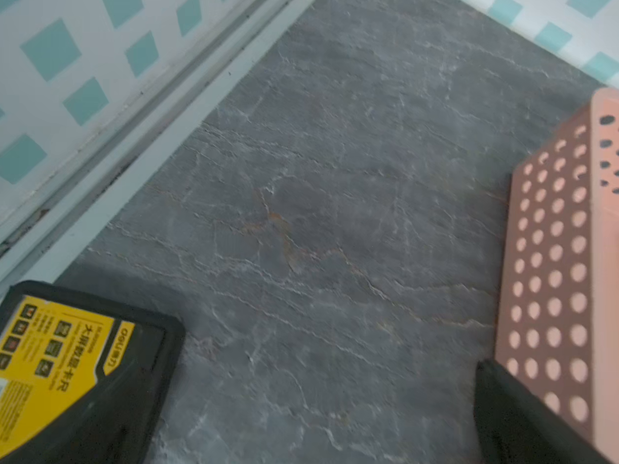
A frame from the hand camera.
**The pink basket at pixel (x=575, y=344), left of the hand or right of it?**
right

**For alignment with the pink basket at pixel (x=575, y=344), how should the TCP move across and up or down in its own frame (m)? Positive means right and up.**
(0.125, -0.040)

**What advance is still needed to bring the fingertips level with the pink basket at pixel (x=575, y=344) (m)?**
0.045

